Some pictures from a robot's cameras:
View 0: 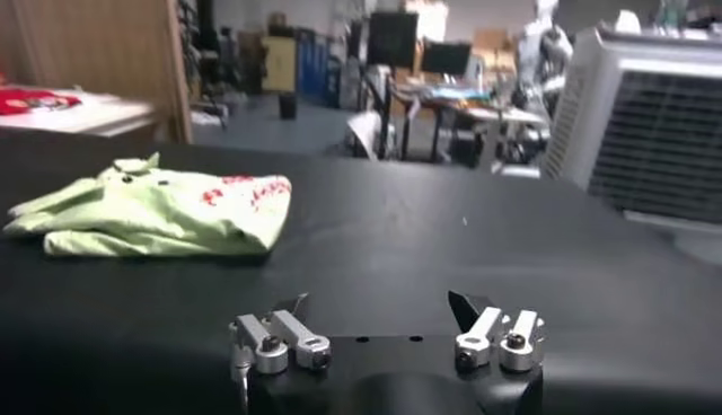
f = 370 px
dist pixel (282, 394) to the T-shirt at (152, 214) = 0.4 m
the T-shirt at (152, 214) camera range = 0.4 m
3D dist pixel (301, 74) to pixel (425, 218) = 7.4 m
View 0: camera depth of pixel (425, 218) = 0.6 m
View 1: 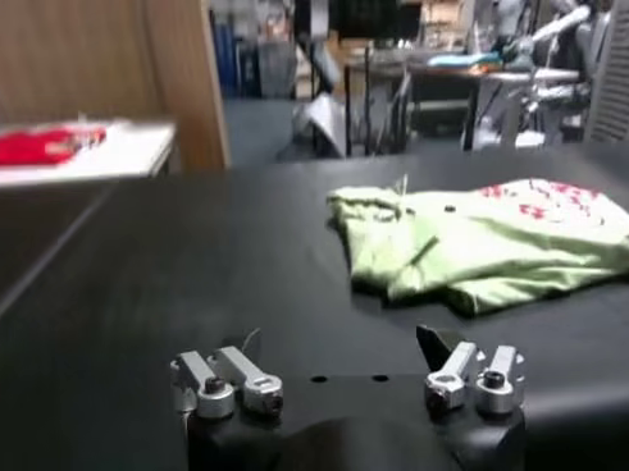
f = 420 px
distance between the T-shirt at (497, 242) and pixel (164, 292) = 0.3 m
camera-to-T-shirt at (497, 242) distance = 0.4 m
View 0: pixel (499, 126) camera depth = 1.8 m
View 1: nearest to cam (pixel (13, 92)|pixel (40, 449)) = pixel (40, 449)
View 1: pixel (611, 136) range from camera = 1.4 m
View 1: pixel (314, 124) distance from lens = 3.7 m
